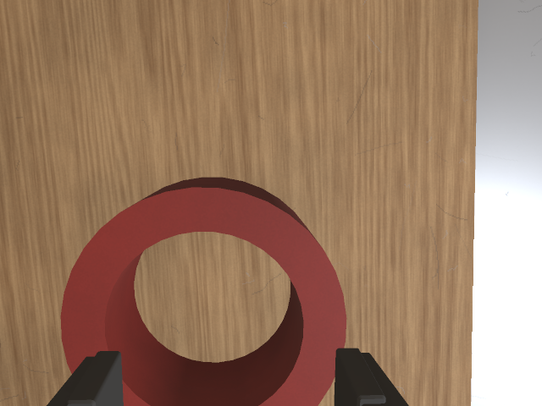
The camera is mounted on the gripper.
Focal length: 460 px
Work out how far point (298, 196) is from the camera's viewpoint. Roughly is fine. Point (298, 196) sits about 9 in away.
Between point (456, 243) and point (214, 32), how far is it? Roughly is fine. Somewhere around 6 in.
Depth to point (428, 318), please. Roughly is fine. Close to 9 in.
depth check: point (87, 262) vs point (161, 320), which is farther My answer is point (161, 320).
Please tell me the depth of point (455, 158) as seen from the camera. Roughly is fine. 9 in, roughly.
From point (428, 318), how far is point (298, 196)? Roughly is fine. Looks like 4 in.
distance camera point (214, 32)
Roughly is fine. Looks like 8 in.
